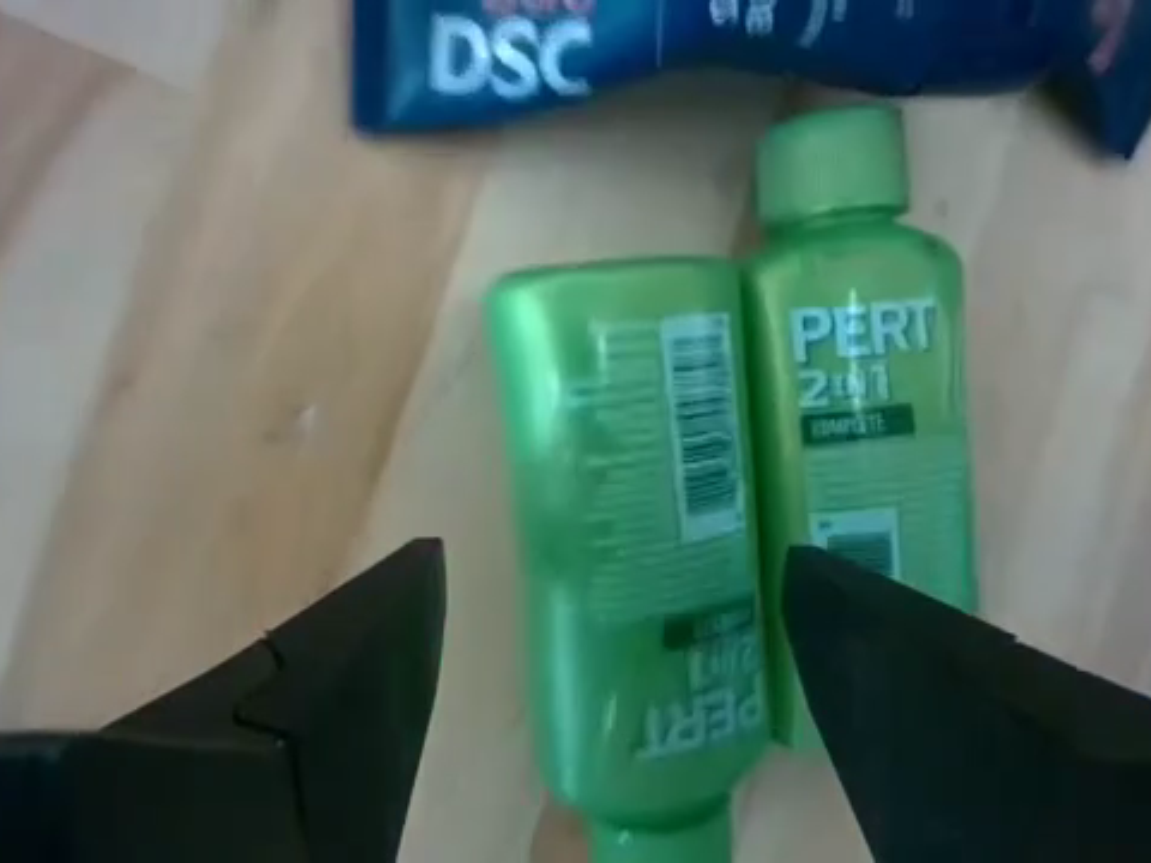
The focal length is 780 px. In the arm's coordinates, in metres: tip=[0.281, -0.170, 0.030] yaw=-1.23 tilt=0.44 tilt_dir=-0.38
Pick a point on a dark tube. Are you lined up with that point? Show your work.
Dark tube: pixel (732, 49)
Spot straight below the gripper: (617, 574)
Error right in the picture ≈ 0.014 m
Error up in the picture ≈ 0.072 m
Picture right, in the arm's axes = (cos(yaw), sin(yaw)) = (cos(-1.23), sin(-1.23)) = (0.334, -0.942)
Picture up, in the arm's axes = (-sin(yaw), cos(yaw)) = (0.942, 0.334)
Move = error right × picture right + error up × picture up = 0.014 × (0.334, -0.942) + 0.072 × (0.942, 0.334) = (0.072, 0.011) m
Goal = tip + move = (0.281, -0.170) + (0.072, 0.011) = (0.353, -0.159) m
Length of the move = √(0.072² + 0.011²) = 0.073 m
Lined up (within 0.02 m)? 0.073 ≥ 0.02, so no
